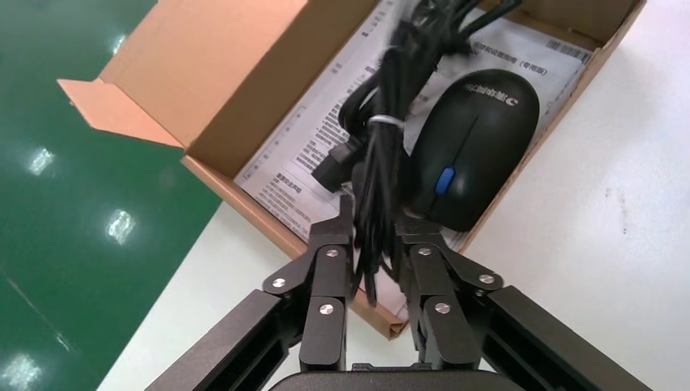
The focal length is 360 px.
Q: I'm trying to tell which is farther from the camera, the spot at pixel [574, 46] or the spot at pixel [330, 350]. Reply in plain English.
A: The spot at pixel [574, 46] lies farther out.
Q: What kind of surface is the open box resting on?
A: A plain white tabletop
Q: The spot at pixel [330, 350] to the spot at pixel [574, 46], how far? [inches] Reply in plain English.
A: The distance is about 10.2 in.
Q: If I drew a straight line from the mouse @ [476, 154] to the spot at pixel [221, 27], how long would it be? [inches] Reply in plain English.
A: Close to 8.6 in.
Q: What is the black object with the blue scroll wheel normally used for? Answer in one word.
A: Pointing
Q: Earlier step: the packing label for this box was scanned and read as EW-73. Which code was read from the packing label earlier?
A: The packing label was read as EW-73.
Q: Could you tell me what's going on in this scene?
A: A black gripper is reaching over an open cardboard box and appears to be holding a bundled black cable. Inside the box there is also a black computer mouse lying on printed papers. Part of a shiny green floor can be seen off to the left.
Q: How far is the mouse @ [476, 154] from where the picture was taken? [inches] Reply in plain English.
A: The camera is 7.8 in from the mouse @ [476, 154].
